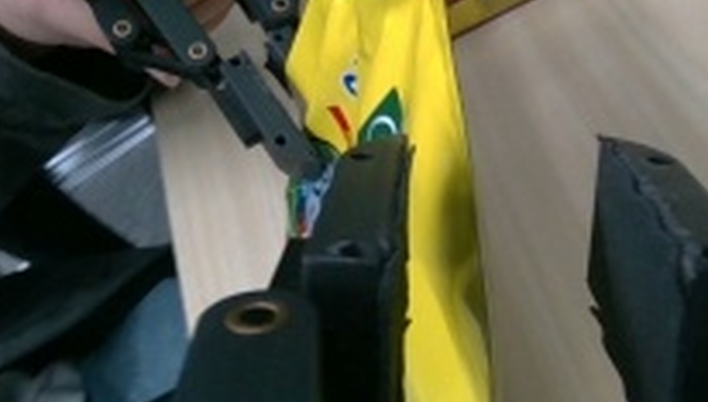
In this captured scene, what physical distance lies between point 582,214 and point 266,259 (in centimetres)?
13.6

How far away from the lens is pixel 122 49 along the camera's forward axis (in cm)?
23.8

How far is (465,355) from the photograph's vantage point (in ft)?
0.403

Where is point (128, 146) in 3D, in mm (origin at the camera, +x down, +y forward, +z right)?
(-104, 1421, -411)

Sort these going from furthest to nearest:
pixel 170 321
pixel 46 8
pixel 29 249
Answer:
pixel 29 249, pixel 170 321, pixel 46 8

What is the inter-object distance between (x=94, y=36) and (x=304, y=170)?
5.41 inches

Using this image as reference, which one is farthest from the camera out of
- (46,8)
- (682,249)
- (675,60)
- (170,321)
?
(170,321)

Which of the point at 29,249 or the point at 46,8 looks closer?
the point at 46,8

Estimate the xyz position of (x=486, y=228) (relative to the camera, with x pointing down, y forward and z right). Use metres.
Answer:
(0.010, 0.270, 0.049)

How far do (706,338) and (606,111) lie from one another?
0.199 m

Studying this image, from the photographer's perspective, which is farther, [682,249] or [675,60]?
[675,60]

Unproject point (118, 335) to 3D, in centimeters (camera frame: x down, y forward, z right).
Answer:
(8.3, 49.3, -14.6)

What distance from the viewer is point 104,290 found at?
19.04 inches

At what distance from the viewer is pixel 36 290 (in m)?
0.510

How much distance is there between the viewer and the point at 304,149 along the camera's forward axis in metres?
0.214

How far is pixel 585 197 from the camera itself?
9.91 inches

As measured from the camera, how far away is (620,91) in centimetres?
25.6

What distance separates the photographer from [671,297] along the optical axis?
74 mm

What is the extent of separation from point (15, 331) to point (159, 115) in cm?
17.4

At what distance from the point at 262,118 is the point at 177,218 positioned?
156 mm

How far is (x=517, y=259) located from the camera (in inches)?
10.19

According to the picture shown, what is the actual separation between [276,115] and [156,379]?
0.292 meters
